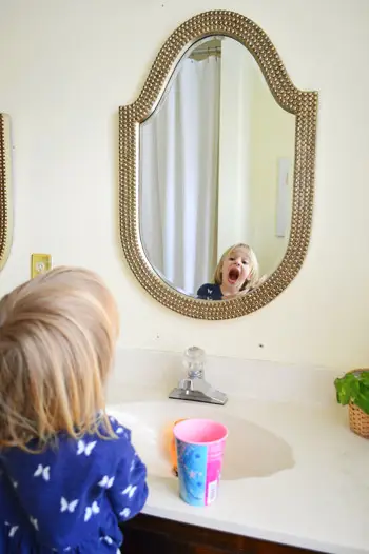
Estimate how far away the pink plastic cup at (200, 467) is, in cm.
81.3
